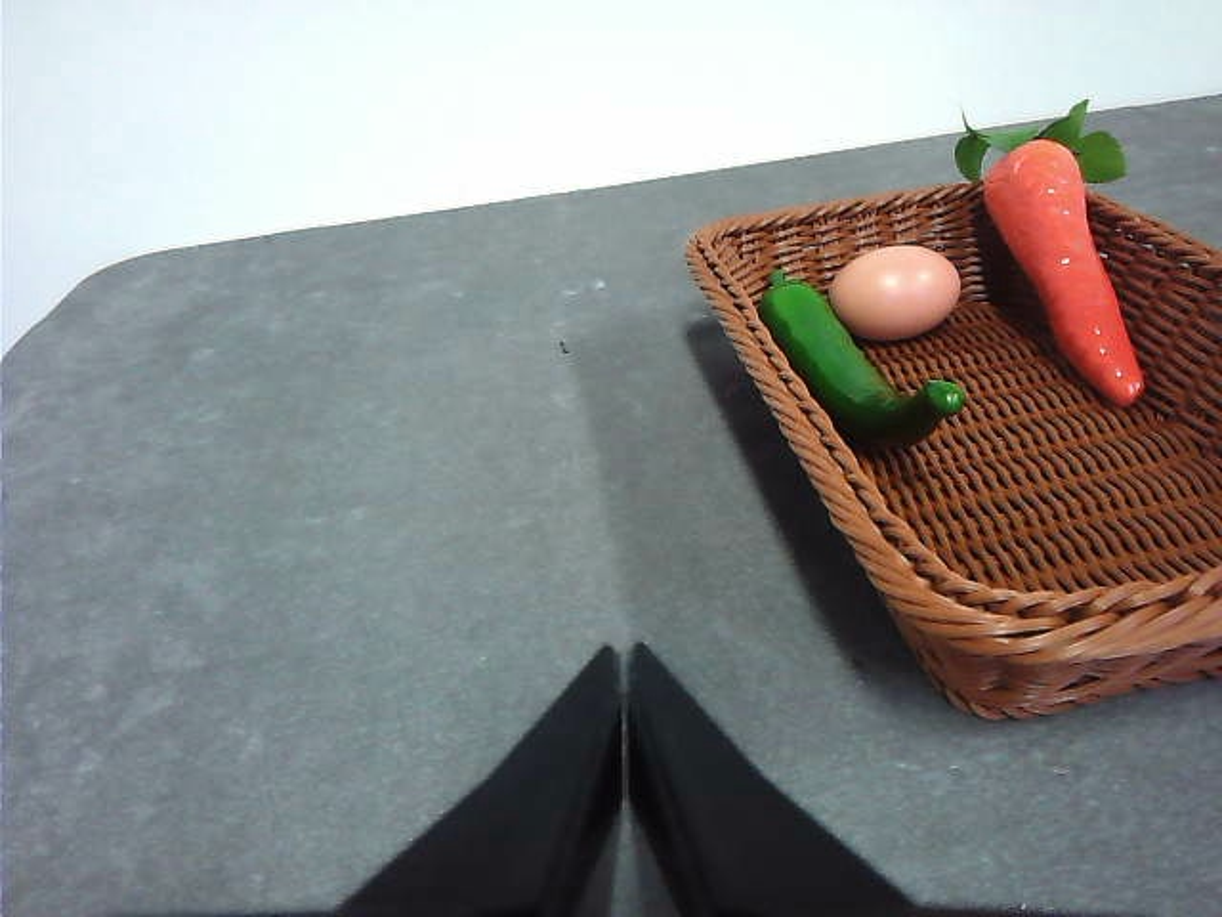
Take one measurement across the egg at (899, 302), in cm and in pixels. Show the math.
Actual size ≈ 4.6 cm
Opposite edges: (881, 249), (911, 338)
Apparent size = sqrt((911 - 881)^2 + (338 - 249)^2) = 94 px
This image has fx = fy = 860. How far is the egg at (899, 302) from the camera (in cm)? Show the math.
Depth = focal length * actual size / apparent size = 860 * 4.6 / 94 = 42.1 cm
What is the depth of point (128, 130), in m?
0.682
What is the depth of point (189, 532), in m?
0.387
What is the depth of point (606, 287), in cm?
56.7
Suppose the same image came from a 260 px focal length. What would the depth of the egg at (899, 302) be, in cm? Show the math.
Depth = focal length * actual size / apparent size = 260 * 4.6 / 94 = 12.7 cm
